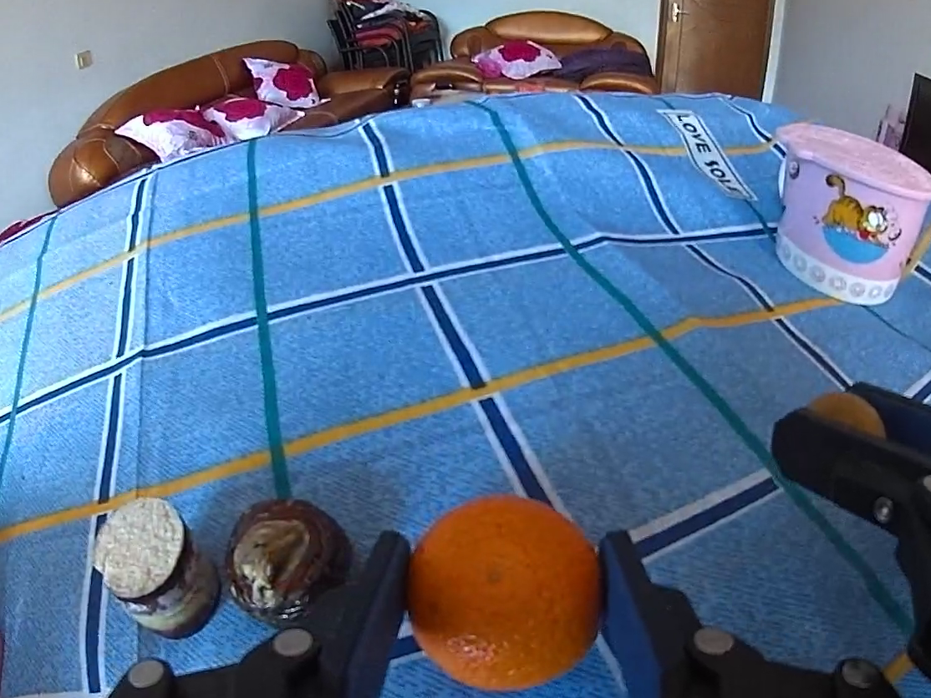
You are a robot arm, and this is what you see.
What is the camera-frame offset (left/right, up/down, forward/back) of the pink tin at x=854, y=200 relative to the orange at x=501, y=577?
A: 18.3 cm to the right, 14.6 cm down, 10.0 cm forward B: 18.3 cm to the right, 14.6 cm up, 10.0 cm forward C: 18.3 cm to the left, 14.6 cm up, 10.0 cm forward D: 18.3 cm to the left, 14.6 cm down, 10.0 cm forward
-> B
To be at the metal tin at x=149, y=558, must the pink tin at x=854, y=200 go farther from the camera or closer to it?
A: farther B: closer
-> B
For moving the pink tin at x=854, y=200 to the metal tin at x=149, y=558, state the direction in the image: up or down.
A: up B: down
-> B
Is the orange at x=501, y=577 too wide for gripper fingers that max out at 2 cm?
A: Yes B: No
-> A
